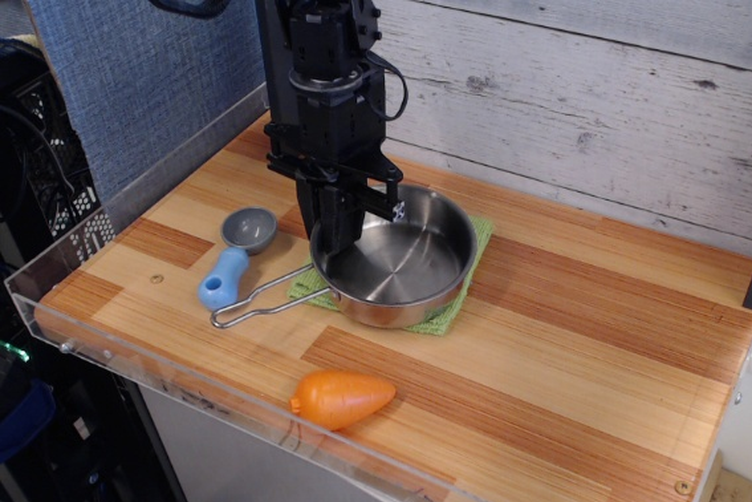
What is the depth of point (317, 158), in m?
0.46
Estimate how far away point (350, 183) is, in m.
0.47
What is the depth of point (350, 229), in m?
0.50
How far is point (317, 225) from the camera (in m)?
0.50
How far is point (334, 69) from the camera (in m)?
0.43
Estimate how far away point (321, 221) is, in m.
0.50
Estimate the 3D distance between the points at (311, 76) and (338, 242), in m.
0.10
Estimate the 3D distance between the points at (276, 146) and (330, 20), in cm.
10.6
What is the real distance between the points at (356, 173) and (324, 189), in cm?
2.1
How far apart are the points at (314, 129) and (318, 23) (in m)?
0.06
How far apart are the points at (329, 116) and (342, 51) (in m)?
0.04
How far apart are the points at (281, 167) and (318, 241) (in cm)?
5.0
